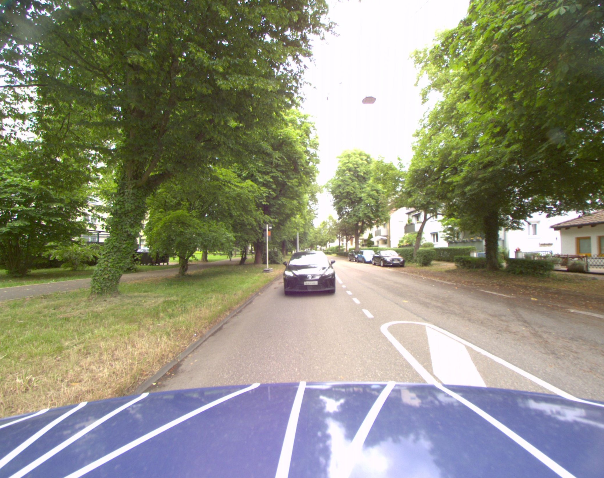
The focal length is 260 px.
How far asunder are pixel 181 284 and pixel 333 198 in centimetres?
3234

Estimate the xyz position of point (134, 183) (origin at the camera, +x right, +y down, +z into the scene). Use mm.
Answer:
(-3848, -1271, 6139)

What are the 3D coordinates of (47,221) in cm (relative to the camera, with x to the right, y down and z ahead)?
(-1229, -83, 1285)

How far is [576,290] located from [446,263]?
15.3 metres

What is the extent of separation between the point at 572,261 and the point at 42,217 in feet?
95.0

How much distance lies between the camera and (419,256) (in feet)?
69.2

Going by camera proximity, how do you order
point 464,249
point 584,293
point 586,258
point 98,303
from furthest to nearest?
point 464,249 > point 586,258 > point 584,293 > point 98,303

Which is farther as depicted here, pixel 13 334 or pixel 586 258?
pixel 586 258

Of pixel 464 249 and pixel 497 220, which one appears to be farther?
pixel 464 249

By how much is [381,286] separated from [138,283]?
10.5 meters

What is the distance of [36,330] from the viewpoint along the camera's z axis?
4.62 metres

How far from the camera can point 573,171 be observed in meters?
10.5

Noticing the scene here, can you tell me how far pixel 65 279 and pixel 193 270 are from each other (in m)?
6.73

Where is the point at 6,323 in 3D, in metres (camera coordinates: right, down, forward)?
(-5.74, 1.64, 5.09)

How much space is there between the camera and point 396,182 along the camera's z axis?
47.4 feet

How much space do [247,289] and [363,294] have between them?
14.7ft

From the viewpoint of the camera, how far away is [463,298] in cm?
830

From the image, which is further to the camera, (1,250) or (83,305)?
(1,250)

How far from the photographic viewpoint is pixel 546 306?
23.2 ft

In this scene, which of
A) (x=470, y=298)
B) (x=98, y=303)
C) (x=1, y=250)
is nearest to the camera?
(x=98, y=303)

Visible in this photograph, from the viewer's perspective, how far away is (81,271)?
16.9 metres

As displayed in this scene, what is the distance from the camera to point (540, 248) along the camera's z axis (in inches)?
825

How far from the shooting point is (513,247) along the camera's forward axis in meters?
20.9
